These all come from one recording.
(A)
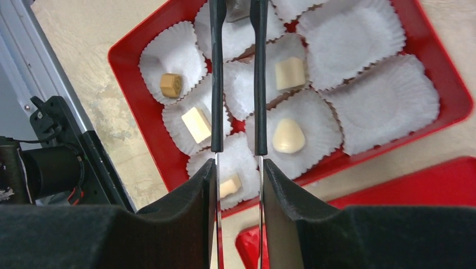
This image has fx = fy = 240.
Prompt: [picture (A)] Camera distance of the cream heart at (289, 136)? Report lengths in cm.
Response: 23.6

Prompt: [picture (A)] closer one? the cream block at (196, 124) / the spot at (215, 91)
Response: spot at (215, 91)

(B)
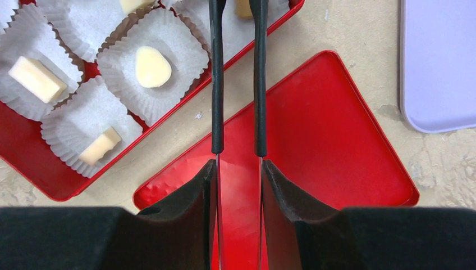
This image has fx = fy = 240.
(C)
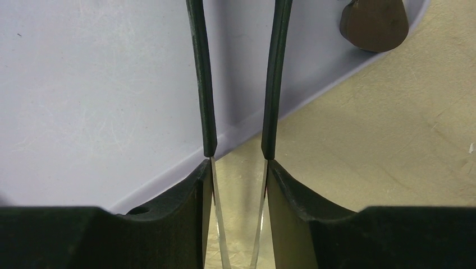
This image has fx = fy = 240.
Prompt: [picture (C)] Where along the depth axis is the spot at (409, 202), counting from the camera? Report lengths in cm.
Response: 19.3

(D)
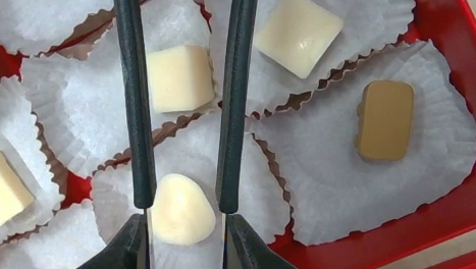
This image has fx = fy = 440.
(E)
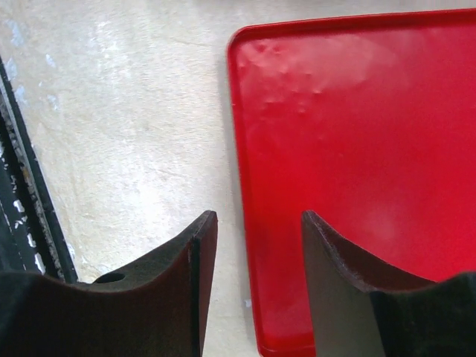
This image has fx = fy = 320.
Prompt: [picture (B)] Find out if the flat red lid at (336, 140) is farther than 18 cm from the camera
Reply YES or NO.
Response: YES

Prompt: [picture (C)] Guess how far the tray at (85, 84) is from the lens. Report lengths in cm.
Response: 14.5

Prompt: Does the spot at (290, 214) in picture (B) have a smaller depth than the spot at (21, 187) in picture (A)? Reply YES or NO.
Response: YES

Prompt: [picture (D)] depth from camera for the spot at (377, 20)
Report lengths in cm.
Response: 18.6

